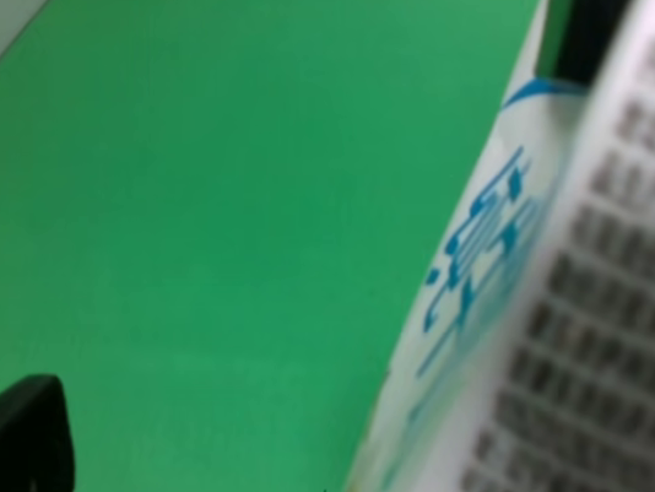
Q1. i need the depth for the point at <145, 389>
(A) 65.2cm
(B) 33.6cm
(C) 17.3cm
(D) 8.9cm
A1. B

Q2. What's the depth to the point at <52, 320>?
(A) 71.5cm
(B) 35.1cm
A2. B

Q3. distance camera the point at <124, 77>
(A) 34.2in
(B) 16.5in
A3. B

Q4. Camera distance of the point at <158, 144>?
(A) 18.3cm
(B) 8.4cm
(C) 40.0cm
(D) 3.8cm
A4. C

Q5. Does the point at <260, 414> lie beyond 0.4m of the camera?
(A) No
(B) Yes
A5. A

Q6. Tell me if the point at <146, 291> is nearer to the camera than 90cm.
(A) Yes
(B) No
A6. A

